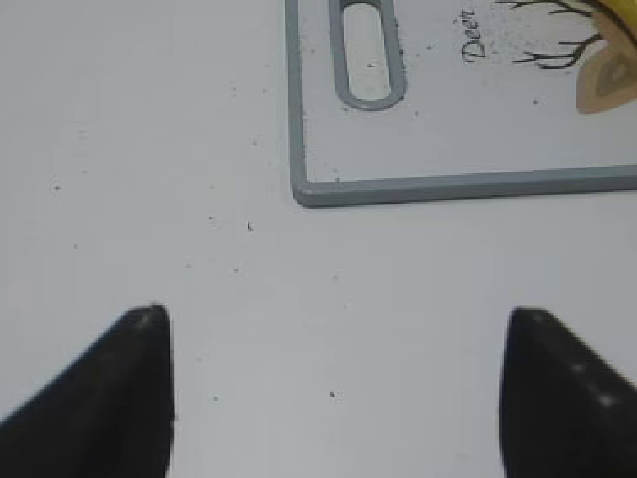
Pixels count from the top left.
farther of point (590, 477) and point (231, 248): point (231, 248)
farther of point (496, 377) and the board at pixel (452, 132): the board at pixel (452, 132)
farther of point (567, 404) and point (191, 19): point (191, 19)
